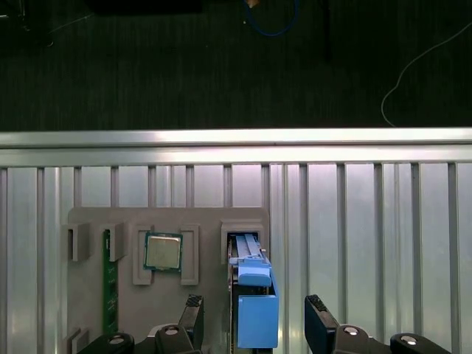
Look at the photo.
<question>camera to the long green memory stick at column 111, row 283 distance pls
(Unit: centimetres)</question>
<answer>28.1 centimetres</answer>
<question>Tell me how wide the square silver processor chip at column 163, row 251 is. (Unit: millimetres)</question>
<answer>37 millimetres</answer>
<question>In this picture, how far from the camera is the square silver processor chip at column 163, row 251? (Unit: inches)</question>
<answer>11.2 inches</answer>
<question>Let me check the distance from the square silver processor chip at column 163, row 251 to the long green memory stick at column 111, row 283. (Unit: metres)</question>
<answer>0.059 metres</answer>
